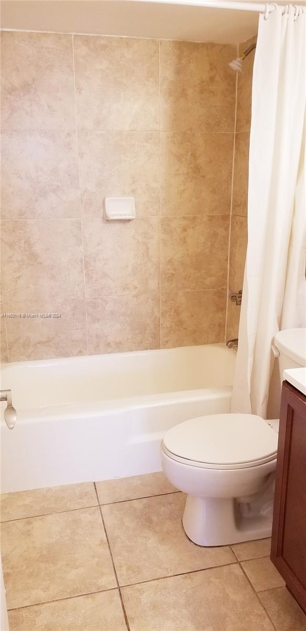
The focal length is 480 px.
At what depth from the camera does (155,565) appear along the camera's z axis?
5.86 ft

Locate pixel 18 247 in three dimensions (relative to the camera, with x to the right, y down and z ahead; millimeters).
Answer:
(-723, -364, 2555)

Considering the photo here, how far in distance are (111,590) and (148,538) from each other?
0.93 feet

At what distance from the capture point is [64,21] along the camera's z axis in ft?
7.13

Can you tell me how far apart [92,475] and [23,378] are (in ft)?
2.35

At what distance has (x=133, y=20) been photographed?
2160 mm

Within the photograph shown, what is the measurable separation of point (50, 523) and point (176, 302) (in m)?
1.40

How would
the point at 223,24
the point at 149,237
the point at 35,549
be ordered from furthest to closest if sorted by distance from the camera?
the point at 149,237, the point at 223,24, the point at 35,549

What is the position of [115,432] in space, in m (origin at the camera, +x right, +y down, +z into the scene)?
(-0.18, 0.55, 2.25)

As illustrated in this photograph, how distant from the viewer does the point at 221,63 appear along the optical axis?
2553 millimetres

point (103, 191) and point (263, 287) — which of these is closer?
point (263, 287)

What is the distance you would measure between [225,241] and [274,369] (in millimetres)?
941

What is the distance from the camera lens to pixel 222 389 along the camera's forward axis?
94.4 inches

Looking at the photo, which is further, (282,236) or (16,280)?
(16,280)

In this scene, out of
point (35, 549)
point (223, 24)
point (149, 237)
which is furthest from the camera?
point (149, 237)

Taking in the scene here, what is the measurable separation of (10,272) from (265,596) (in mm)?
1913

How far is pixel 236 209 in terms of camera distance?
2.72 m

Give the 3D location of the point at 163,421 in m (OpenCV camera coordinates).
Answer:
(0.05, 0.51, 2.31)

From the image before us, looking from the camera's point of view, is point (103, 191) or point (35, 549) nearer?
point (35, 549)

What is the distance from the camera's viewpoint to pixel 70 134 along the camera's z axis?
2461mm

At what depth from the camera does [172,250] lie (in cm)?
277

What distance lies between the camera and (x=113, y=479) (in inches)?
89.9

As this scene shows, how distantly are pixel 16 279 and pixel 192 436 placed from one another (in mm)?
1342
